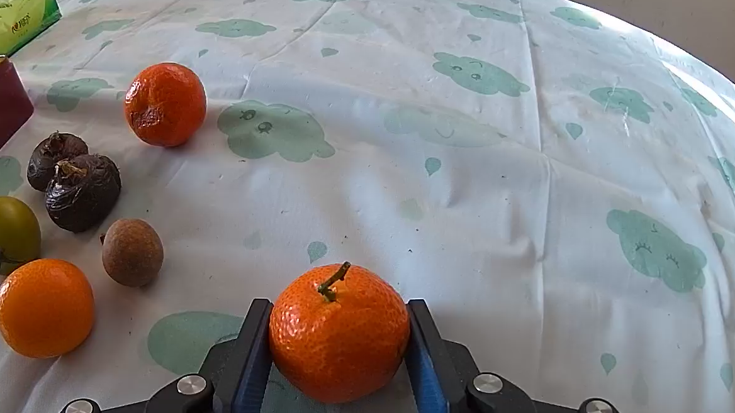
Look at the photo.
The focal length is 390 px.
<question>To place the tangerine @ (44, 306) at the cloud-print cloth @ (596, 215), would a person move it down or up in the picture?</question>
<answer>Up.</answer>
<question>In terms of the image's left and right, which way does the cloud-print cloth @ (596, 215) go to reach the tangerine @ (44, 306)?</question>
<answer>Left.</answer>
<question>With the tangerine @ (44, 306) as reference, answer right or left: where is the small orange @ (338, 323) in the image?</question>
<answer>Right.</answer>
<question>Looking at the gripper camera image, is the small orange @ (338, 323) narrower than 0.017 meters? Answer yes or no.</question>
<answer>No.</answer>
